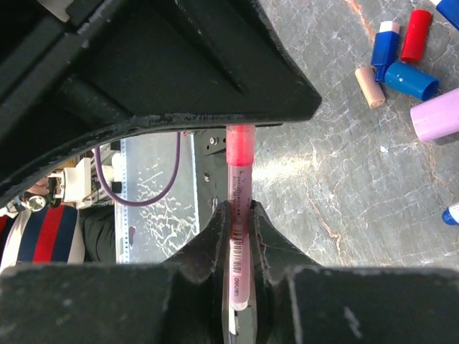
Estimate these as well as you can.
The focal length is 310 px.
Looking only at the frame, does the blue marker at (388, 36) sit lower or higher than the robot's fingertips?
higher
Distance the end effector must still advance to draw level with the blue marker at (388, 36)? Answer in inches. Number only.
4.9
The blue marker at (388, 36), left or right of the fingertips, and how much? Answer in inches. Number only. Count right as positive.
3.9
